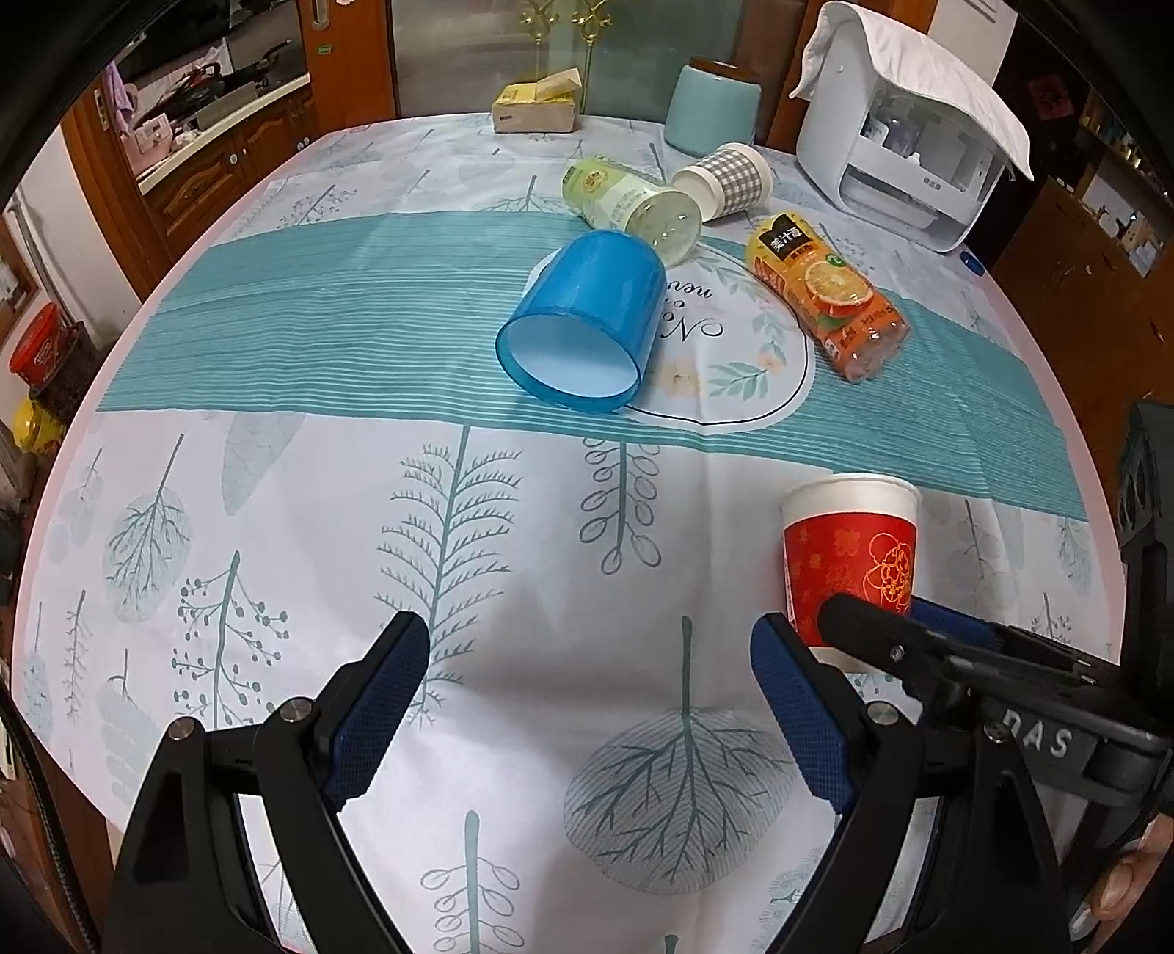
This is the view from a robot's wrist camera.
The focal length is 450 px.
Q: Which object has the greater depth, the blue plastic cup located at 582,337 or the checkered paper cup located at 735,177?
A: the checkered paper cup
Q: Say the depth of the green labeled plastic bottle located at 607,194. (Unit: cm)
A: 26.1 cm
